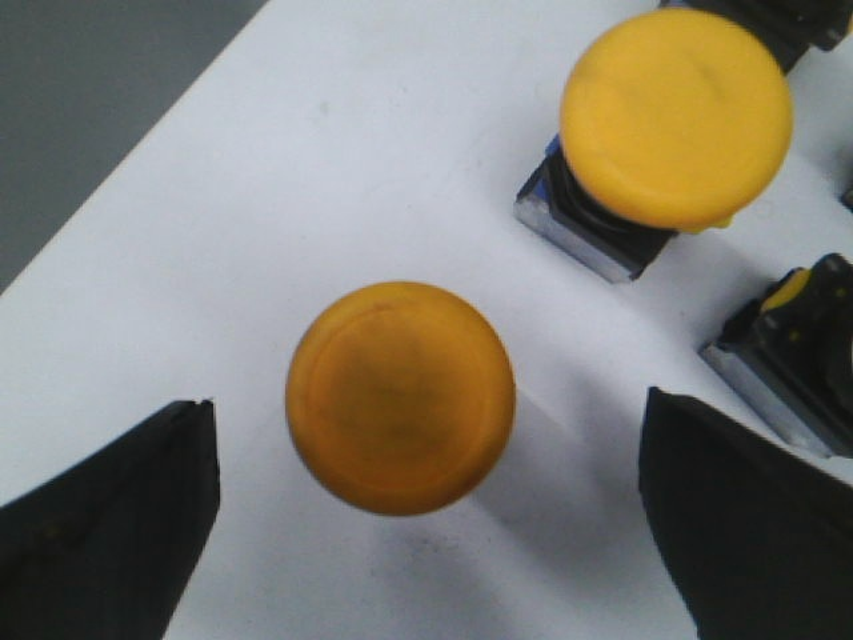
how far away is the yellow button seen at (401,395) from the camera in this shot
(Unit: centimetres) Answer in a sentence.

The yellow button seen at (401,395) sits 10.5 centimetres from the camera.

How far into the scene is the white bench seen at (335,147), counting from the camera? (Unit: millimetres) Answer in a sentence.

In this image, the depth of the white bench seen at (335,147) is roughly 190 millimetres.

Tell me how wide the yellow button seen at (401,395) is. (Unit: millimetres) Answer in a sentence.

In reality, the yellow button seen at (401,395) is 38 millimetres wide.

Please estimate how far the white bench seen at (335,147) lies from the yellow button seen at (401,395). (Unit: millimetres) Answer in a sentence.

The distance of the white bench seen at (335,147) from the yellow button seen at (401,395) is about 105 millimetres.

